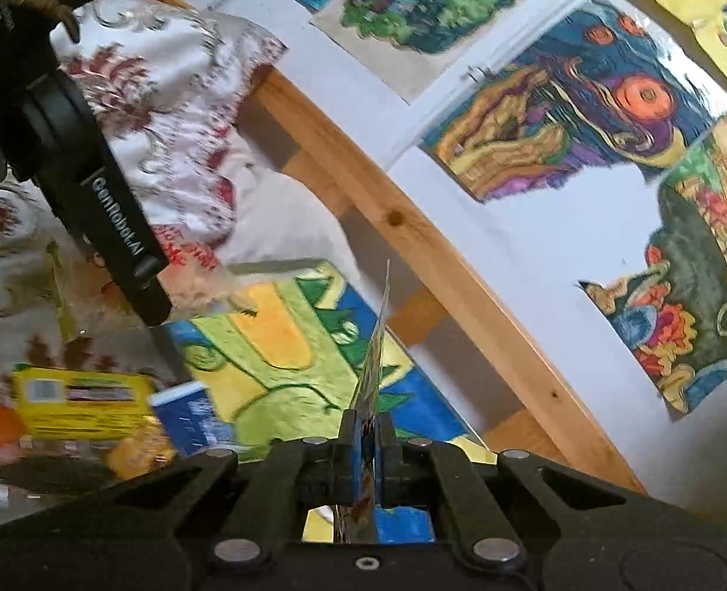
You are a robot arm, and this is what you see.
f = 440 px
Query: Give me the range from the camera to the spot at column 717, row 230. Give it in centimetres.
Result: 42.6 centimetres
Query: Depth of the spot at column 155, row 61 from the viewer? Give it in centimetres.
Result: 41.5 centimetres
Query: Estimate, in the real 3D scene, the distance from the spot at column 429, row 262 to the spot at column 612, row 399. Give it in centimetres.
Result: 29.8 centimetres
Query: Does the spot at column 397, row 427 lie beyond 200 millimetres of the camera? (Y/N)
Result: Y
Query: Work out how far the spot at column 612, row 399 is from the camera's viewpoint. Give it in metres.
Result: 0.497 metres
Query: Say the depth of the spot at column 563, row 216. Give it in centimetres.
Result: 51.8 centimetres
